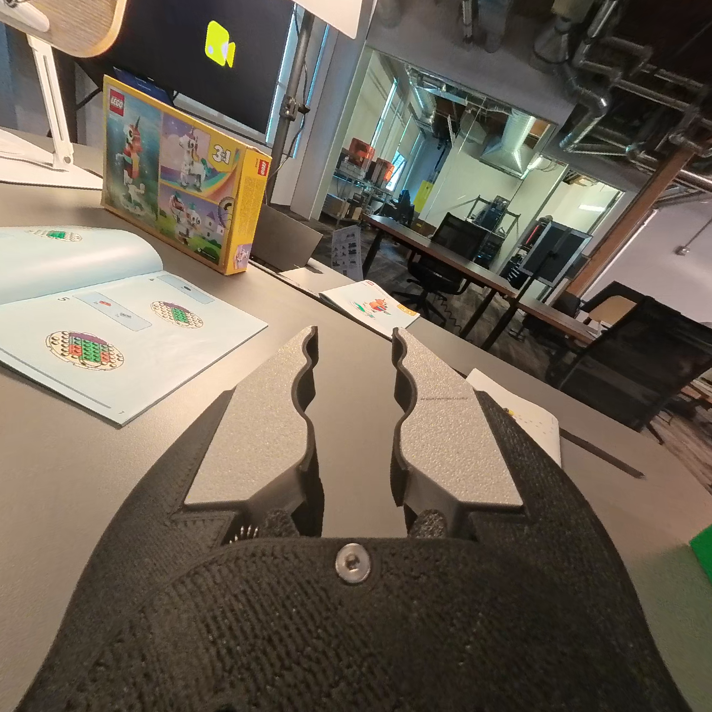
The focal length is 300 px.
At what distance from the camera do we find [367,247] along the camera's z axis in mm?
4898

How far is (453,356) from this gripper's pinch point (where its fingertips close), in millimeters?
340

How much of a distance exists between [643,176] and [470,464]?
20.127 feet

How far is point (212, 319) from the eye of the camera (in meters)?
0.282

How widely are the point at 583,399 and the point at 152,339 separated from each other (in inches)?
83.83

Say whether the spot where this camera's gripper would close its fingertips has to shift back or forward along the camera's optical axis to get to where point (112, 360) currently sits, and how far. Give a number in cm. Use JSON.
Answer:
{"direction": "forward", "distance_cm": 4.5}

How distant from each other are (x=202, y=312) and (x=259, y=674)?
0.291m

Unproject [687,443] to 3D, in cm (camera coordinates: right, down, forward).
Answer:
(362.4, 95.9, 326.7)

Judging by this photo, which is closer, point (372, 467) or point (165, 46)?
point (372, 467)

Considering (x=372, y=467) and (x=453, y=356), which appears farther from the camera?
(x=453, y=356)

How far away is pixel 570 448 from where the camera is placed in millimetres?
359

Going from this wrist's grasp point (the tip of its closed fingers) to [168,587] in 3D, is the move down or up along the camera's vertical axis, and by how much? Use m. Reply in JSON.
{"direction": "down", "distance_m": 0.050}

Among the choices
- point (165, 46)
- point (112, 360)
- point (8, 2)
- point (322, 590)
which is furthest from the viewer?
point (165, 46)

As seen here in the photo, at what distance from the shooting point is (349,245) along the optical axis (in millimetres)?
2370

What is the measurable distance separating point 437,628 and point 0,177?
56.4 centimetres

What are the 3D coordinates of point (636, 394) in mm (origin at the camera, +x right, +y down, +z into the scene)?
(1533, 210, 1634)

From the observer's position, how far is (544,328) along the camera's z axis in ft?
6.979

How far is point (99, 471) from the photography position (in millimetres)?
144

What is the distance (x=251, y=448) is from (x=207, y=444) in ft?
0.038

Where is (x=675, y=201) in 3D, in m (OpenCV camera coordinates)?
(4.672, -2.251, 4.364)

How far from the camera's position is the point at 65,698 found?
0.131 feet

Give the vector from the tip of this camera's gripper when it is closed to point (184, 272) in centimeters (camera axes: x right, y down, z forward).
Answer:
(-19.4, -8.2, 18.6)

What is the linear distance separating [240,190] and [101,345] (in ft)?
0.710

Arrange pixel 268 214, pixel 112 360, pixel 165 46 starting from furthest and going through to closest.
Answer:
1. pixel 165 46
2. pixel 268 214
3. pixel 112 360

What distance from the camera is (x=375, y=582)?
0.048 meters

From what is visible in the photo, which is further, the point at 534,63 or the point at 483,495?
the point at 534,63

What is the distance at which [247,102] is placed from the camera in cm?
173.9
